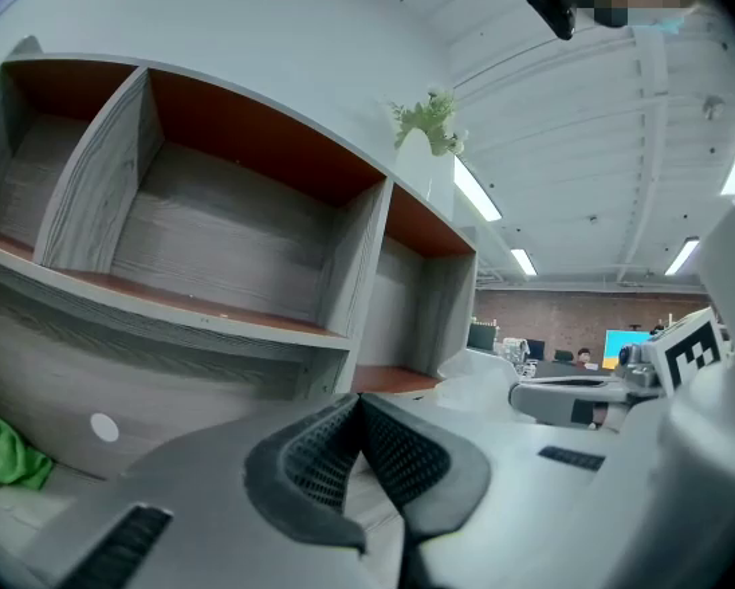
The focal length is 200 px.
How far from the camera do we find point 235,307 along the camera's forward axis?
0.765 feet

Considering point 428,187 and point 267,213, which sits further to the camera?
point 428,187

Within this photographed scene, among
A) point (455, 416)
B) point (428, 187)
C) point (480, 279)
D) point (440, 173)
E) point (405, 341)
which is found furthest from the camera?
point (480, 279)

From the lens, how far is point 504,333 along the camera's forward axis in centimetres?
412.7

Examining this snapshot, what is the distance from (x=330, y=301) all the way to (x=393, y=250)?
20.8cm

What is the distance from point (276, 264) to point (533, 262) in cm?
471.4

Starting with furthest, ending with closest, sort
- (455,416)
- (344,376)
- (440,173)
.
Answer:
(440,173)
(344,376)
(455,416)

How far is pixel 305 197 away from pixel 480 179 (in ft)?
8.09

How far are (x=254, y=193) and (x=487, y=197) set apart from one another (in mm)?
2138

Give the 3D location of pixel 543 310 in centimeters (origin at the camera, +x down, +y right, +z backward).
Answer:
(32.7, 377.6, -358.5)

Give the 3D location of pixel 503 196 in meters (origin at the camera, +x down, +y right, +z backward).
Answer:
(-1.206, 1.683, -2.115)

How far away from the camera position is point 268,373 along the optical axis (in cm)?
27.5

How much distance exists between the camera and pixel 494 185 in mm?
2002

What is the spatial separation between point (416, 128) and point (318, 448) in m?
0.49

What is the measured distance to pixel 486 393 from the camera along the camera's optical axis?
15.6 centimetres

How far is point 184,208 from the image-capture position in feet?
0.65

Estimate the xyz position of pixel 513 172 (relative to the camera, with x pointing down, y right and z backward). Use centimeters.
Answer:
(-128.7, 154.4, -170.8)

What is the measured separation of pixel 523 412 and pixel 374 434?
0.490 feet

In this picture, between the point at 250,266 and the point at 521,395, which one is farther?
the point at 250,266

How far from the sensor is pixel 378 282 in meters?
0.40

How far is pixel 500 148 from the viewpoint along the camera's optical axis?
58.37 inches

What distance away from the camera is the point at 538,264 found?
11.312 ft

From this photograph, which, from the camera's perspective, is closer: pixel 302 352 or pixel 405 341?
pixel 302 352
